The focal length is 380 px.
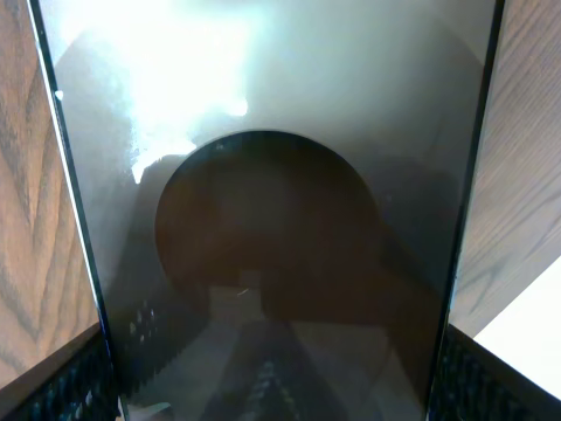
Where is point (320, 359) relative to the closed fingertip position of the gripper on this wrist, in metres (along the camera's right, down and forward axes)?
(0.010, 0.003, -0.003)

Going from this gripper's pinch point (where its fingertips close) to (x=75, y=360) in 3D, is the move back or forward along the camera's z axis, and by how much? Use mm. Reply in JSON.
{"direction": "back", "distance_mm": 27}

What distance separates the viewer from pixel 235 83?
0.076 metres

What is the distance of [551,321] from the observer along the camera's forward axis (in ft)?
1.483

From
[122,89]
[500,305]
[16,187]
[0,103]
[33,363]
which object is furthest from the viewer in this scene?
[500,305]

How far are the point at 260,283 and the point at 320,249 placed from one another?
16 millimetres

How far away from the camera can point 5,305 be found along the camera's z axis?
0.245 meters

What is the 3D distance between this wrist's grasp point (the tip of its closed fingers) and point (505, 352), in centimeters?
51.7

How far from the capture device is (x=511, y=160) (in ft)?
0.979

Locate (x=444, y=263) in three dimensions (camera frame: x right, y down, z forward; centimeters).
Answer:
(3.7, 1.2, 8.5)

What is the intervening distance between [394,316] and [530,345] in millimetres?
493

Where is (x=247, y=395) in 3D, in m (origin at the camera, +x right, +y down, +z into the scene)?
(-0.008, 0.046, 0.095)

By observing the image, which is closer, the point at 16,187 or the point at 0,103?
the point at 0,103

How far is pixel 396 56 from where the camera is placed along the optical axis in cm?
7.4

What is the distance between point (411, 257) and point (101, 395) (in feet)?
0.232

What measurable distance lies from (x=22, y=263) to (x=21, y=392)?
0.671 feet

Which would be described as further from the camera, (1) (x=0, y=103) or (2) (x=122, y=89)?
(1) (x=0, y=103)

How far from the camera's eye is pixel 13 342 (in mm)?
269

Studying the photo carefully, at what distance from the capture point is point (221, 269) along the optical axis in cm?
8.6

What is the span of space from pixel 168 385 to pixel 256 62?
78 mm

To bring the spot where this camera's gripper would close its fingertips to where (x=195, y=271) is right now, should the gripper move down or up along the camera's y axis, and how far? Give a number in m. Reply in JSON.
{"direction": "up", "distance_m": 0.020}

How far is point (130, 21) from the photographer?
0.072 metres

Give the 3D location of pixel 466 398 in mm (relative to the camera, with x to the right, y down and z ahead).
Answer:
(36, 36, 72)

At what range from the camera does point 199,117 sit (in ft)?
0.256

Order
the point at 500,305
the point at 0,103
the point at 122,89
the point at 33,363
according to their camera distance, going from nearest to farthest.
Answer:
the point at 122,89 < the point at 0,103 < the point at 33,363 < the point at 500,305
